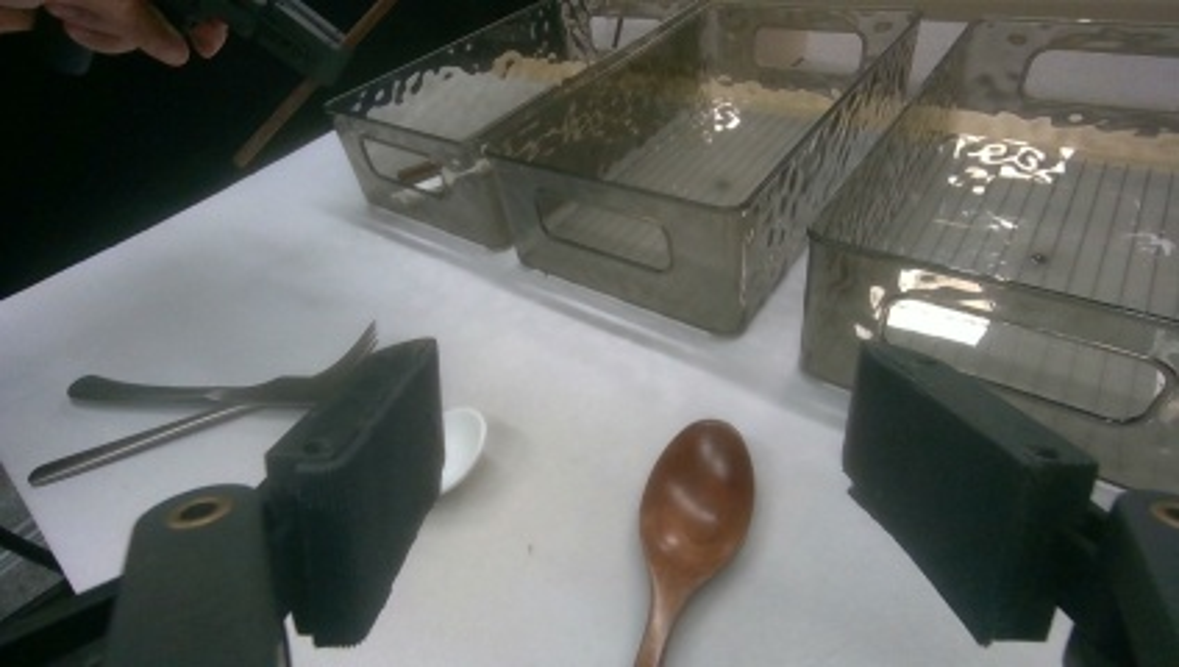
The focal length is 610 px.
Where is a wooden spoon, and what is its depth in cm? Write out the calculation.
Pixel: (690, 529)
Endpoints: (642, 542), (742, 545)
Size in pixels = sqrt((742 - 642)^2 + (545 - 542)^2) = 100 px
Actual size: about 3.6 cm
Depth = focal length * actual size / size in pixels = 610 * 3.6 / 100 = 22.0 cm
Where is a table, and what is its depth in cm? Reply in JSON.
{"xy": [223, 304], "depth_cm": 39.6}
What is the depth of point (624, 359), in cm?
30.4
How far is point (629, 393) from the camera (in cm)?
28.8
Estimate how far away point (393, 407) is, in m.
0.074
